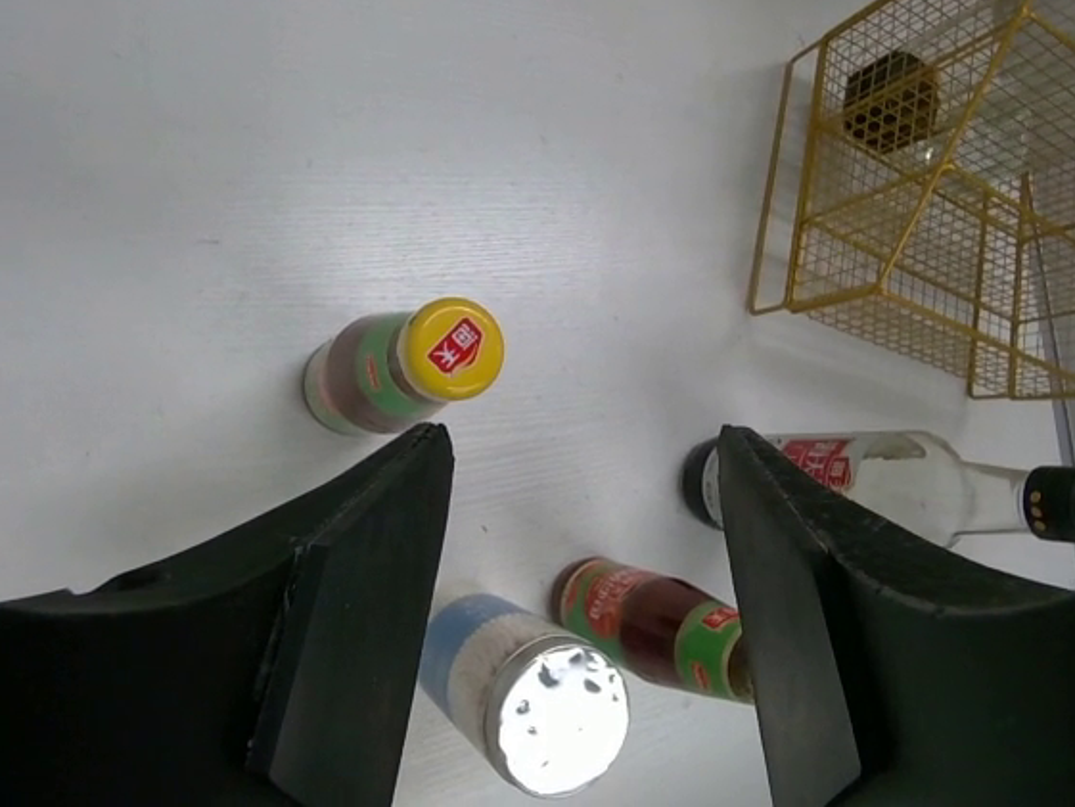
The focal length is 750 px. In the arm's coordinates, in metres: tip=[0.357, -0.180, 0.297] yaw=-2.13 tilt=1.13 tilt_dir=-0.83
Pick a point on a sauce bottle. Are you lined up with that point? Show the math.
Sauce bottle: at (677, 635)
Where the gripper would land, going straight down: (341, 468)
Gap right in the picture ≈ 0.131 m
Gap up in the picture ≈ -0.078 m
Picture right, in the arm's axes = (cos(yaw), sin(yaw)) = (cos(-2.13), sin(-2.13)) = (-0.531, -0.848)
Picture up, in the arm's axes = (-sin(yaw), cos(yaw)) = (0.848, -0.531)
Move = gap right × picture right + gap up × picture up = 0.131 × (-0.531, -0.848) + (-0.078) × (0.848, -0.531) = (-0.136, -0.070) m
New position = tip + move = (0.357, -0.180) + (-0.136, -0.070) = (0.221, -0.250) m
Length of the move = √((-0.136)² + (-0.070)²) = 0.153 m
Lined up (within 0.02 m)? 0.153 ≥ 0.02, so no
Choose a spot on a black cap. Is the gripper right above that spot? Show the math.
Black cap: at (1064, 501)
Where the gripper would land, going straight down: (341, 468)
Gap right in the picture ≈ 0.235 m
Gap up in the picture ≈ -0.018 m
Picture right, in the arm's axes = (cos(yaw), sin(yaw)) = (cos(-2.13), sin(-2.13)) = (-0.531, -0.848)
Picture up, in the arm's axes = (-sin(yaw), cos(yaw)) = (0.848, -0.531)
Move = gap right × picture right + gap up × picture up = 0.235 × (-0.531, -0.848) + (-0.018) × (0.848, -0.531) = (-0.140, -0.190) m
New position = tip + move = (0.357, -0.180) + (-0.140, -0.190) = (0.217, -0.370) m
Length of the move = √((-0.140)² + (-0.190)²) = 0.236 m
Lined up (within 0.02 m)? 0.236 ≥ 0.02, so no
